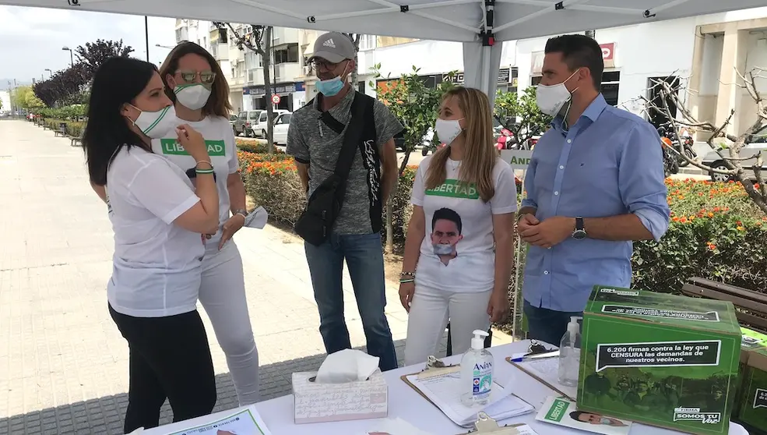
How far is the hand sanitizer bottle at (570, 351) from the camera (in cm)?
161.4
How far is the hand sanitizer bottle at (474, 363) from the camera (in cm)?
148.0
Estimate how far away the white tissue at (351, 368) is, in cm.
145.8
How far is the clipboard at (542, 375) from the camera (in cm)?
168.3
